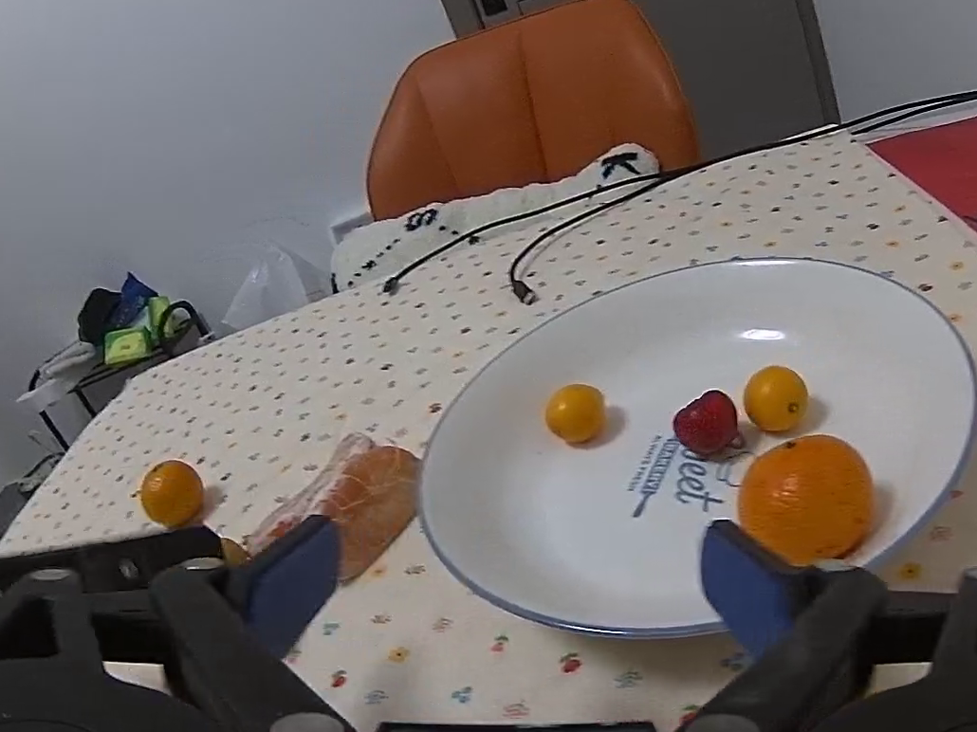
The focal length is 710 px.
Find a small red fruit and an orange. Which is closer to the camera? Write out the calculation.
Small red fruit: pixel (705, 428), depth ≈ 26.0 cm
Orange: pixel (805, 496), depth ≈ 19.1 cm
Compare the depths: 19.1 < 26.0
Closer to the camera: orange
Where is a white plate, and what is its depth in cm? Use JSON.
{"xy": [583, 539], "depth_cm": 25.5}
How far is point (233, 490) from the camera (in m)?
0.388
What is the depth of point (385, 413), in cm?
40.1
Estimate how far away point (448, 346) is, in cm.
45.2
